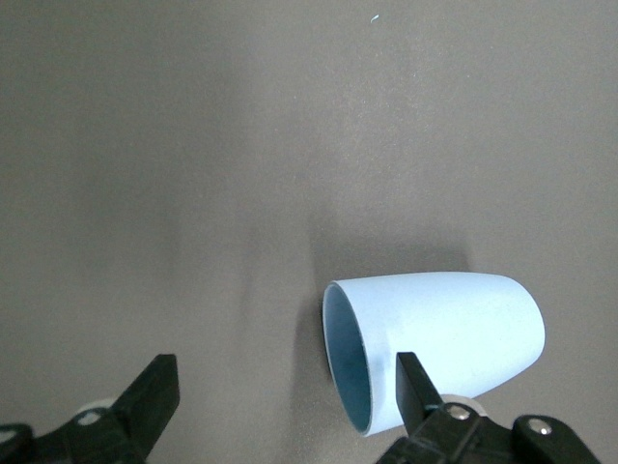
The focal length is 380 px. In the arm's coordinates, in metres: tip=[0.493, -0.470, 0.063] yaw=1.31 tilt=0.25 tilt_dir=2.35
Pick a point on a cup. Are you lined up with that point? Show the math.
Cup: at (454, 329)
Where the gripper would land: (281, 350)
Error right in the picture ≈ 0.078 m
Error up in the picture ≈ 0.019 m
Picture right, in the arm's axes = (cos(yaw), sin(yaw)) = (cos(1.31), sin(1.31)) = (0.258, 0.966)
Picture up, in the arm's axes = (-sin(yaw), cos(yaw)) = (-0.966, 0.258)
Move = error right · picture right + error up · picture up = 0.078 · (0.258, 0.966) + 0.019 · (-0.966, 0.258) = (0.002, 0.080) m
Target = tip + move = (0.493, -0.470) + (0.002, 0.080) = (0.495, -0.390) m
Length of the move = √(0.002² + 0.080²) = 0.080 m
Lined up (within 0.02 m)? 0.080 ≥ 0.02, so no
